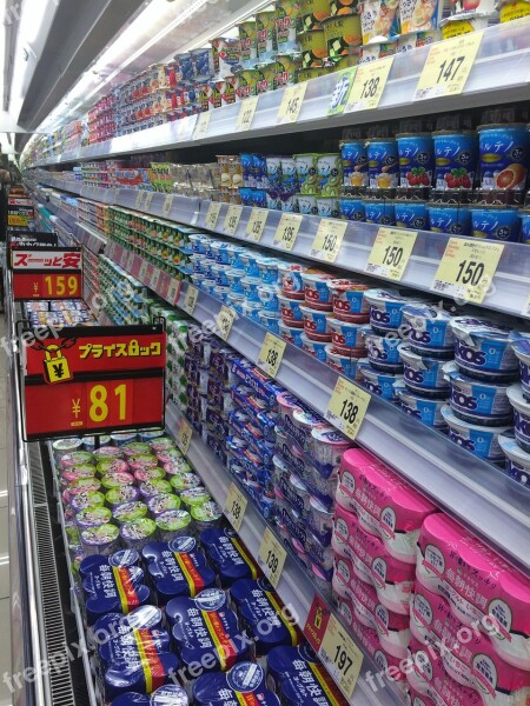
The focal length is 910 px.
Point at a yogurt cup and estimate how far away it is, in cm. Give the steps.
Position in the image: (475, 437)
Opposite edges: (442, 415), (502, 453)
Apparent size = sqrt((502 - 442)**2 + (453 - 415)**2) = 71 px
True size ~ 7.7 cm
Depth = focal length * true size / apparent size = 910 * 7.7 / 71 = 98.7 cm
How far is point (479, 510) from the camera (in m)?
0.94
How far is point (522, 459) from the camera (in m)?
0.92
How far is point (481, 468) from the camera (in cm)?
95.4
